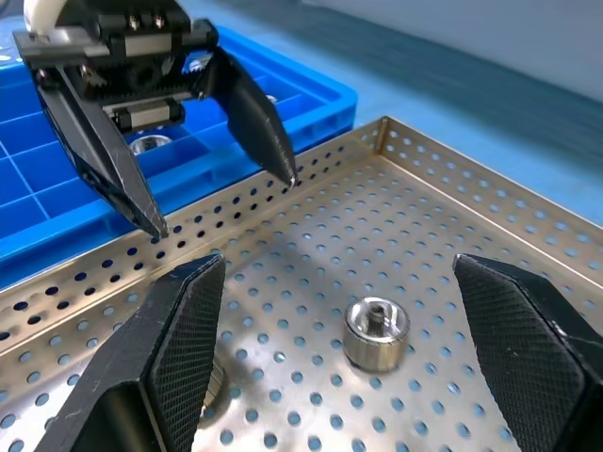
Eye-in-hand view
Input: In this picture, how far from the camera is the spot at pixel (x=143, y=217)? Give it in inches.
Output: Roughly 5 inches from the viewpoint.
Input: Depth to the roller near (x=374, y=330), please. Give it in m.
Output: Close to 0.20 meters.
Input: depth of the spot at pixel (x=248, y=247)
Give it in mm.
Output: 260 millimeters or so.
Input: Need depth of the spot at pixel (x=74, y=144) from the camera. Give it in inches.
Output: About 5 inches from the camera.
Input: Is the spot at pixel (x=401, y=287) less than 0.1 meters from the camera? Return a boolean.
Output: false
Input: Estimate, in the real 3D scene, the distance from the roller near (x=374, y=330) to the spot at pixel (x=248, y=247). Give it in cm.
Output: 11 centimeters or so.
